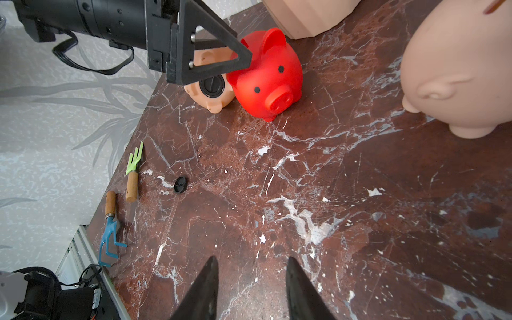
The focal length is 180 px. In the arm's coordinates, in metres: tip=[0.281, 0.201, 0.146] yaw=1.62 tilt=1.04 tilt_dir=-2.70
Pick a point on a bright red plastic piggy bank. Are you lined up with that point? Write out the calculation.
Bright red plastic piggy bank: pixel (267, 86)
Going straight down, the gripper lands at: (319, 260)
Gap right in the image ≈ -0.015 m
Gap up in the image ≈ 0.184 m
Image right, in the arm's axes = (cos(yaw), sin(yaw)) = (cos(1.62), sin(1.62)) = (-0.049, 0.999)
Image up, in the arm's axes = (-sin(yaw), cos(yaw)) = (-0.999, -0.049)
Move = gap right × image right + gap up × image up = -0.015 × (-0.049, 0.999) + 0.184 × (-0.999, -0.049) = (-0.183, -0.024) m
Goal = tip + move = (0.281, 0.201) + (-0.183, -0.024) = (0.098, 0.177) m
Length of the move = √((-0.183)² + (-0.024)²) = 0.185 m
Lined up (within 0.02 m)? 0.185 ≥ 0.02, so no
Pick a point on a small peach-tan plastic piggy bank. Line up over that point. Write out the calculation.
Small peach-tan plastic piggy bank: pixel (456, 68)
Going straight down, the gripper lands at: (319, 260)
Gap right in the image ≈ 0.130 m
Gap up in the image ≈ 0.113 m
Image right, in the arm's axes = (cos(yaw), sin(yaw)) = (cos(1.62), sin(1.62)) = (-0.049, 0.999)
Image up, in the arm's axes = (-sin(yaw), cos(yaw)) = (-0.999, -0.049)
Move = gap right × image right + gap up × image up = 0.130 × (-0.049, 0.999) + 0.113 × (-0.999, -0.049) = (-0.119, 0.124) m
Goal = tip + move = (0.281, 0.201) + (-0.119, 0.124) = (0.162, 0.325) m
Length of the move = √((-0.119)² + 0.124²) = 0.172 m
Already lined up (within 0.02 m)? 0.172 ≥ 0.02, so no
